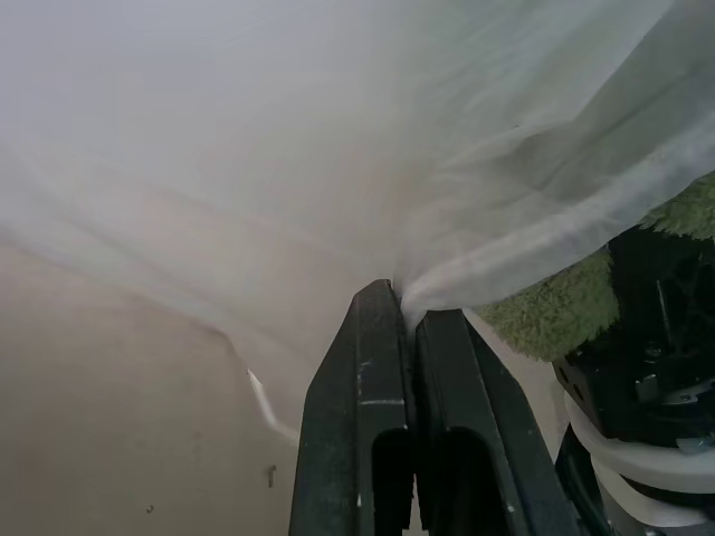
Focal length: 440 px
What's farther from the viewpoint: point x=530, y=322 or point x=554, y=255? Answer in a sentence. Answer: Given point x=530, y=322 and point x=554, y=255, the farther one from the lens is point x=530, y=322.
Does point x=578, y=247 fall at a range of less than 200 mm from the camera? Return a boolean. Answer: true
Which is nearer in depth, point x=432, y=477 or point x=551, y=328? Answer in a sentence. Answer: Of point x=432, y=477 and point x=551, y=328, nearest the camera position is point x=432, y=477.
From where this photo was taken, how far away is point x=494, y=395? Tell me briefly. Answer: The picture puts point x=494, y=395 at a depth of 68 mm.
